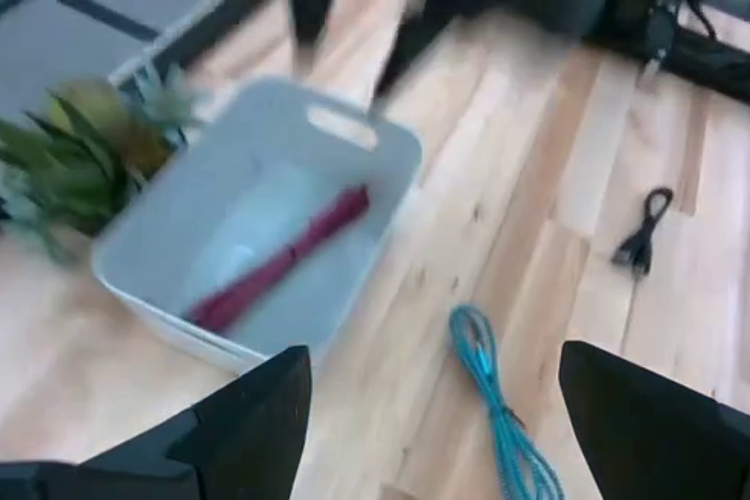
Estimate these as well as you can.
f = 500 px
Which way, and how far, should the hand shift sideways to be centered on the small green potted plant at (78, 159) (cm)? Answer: I'd say 18.7 cm to the left.
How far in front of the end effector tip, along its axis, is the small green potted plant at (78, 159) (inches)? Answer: 7.3 in along the approach axis.
